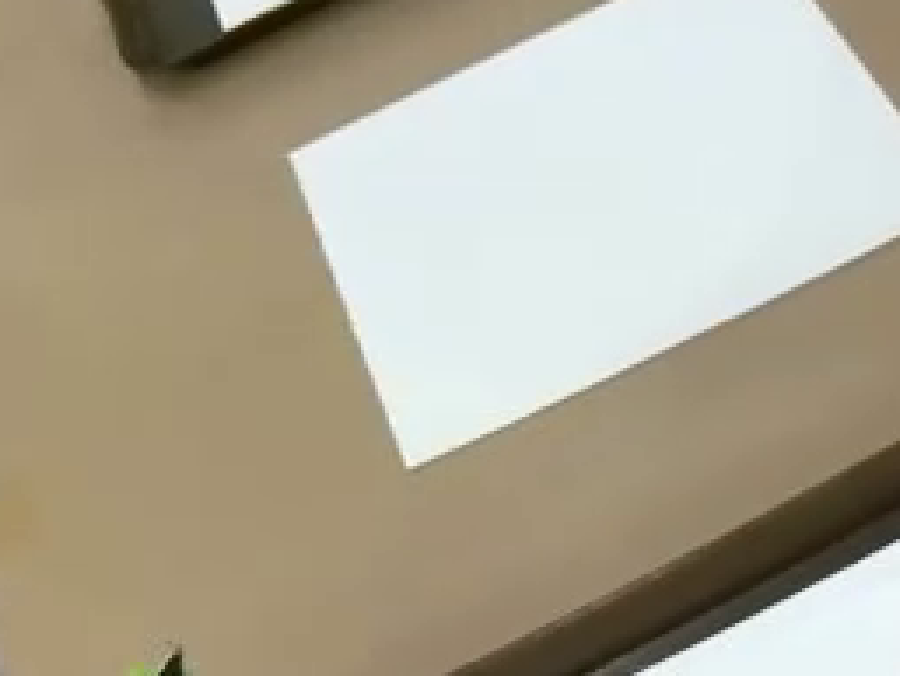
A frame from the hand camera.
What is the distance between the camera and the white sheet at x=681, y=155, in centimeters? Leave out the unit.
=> 63.2
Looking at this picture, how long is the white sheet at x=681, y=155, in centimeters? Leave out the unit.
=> 29.3
